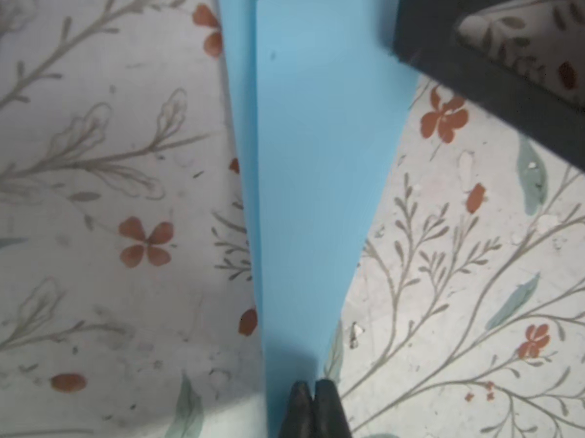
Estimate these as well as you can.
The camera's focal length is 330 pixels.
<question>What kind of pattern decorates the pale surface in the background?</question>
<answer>Reddish flowers with leafy branches</answer>
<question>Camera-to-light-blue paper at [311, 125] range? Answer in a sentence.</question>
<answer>As far as I can tell, the light-blue paper at [311, 125] is 9.1 centimetres from the camera.</answer>
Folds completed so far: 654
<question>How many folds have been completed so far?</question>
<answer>654 folds</answer>
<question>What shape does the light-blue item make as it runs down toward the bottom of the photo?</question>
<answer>It forms a long wedge that narrows toward the bottom.</answer>
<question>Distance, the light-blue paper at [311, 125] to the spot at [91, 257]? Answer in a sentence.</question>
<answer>The 3D distance between the light-blue paper at [311, 125] and the spot at [91, 257] comes to 6.5 centimetres.</answer>
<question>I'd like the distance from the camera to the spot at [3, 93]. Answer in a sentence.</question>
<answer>The camera is separated from the spot at [3, 93] by 7.7 centimetres.</answer>
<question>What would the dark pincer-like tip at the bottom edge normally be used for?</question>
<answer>It is normally used for gripping and picking up objects.</answer>
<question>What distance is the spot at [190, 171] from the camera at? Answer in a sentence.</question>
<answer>The spot at [190, 171] appears at a camera distance of 8.8 centimetres.</answer>
